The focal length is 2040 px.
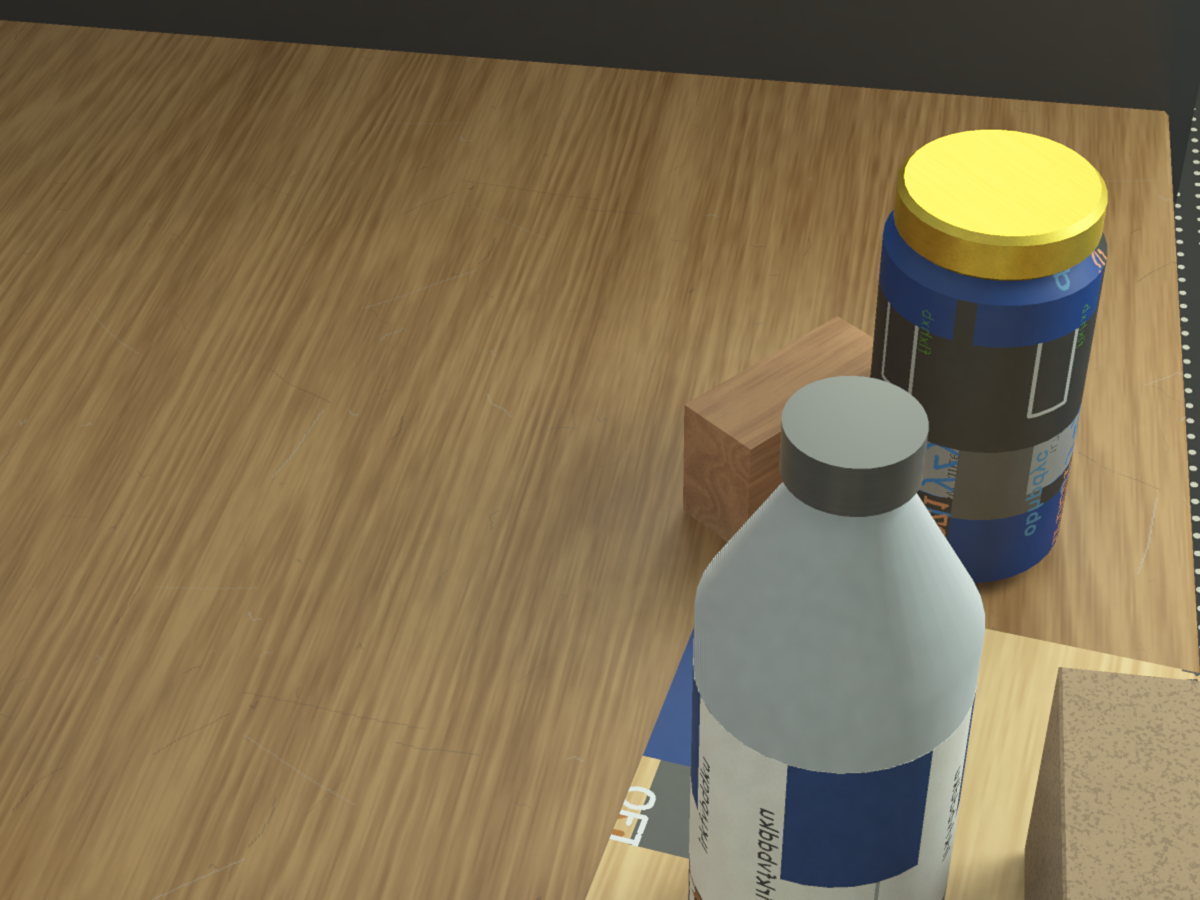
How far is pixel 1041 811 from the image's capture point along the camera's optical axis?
518mm

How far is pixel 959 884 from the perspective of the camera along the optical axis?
54.7cm

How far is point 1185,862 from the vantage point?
46.1 cm

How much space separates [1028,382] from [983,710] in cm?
9.7

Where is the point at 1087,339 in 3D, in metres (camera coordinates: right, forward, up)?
(0.140, 0.586, 0.032)

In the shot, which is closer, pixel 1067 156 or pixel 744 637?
pixel 744 637

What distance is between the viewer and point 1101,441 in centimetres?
68.8

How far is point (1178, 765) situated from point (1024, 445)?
5.37 inches

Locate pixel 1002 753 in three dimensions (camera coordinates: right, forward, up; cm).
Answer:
(11.5, 58.2, -8.7)

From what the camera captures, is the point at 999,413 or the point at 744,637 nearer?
the point at 744,637

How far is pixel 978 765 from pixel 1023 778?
0.013 meters

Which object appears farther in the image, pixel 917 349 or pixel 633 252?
pixel 633 252

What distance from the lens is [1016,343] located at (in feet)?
1.866

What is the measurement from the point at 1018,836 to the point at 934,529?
0.159m

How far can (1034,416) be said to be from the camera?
0.589m

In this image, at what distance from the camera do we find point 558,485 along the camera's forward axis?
67.6 centimetres

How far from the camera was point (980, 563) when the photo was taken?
0.623 m

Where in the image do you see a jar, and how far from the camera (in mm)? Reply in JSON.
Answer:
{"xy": [993, 332], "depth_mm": 566}
